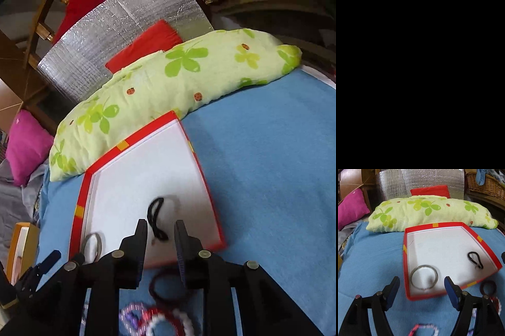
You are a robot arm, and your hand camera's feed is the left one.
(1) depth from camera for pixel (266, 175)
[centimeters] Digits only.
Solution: 16.8
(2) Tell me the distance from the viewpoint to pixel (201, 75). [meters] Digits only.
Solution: 0.265
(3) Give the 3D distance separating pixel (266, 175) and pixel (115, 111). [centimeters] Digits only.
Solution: 31.6
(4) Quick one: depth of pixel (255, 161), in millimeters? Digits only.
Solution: 187
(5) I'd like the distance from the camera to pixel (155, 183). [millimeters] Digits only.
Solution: 247
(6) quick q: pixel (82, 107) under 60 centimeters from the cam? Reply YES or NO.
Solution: YES.
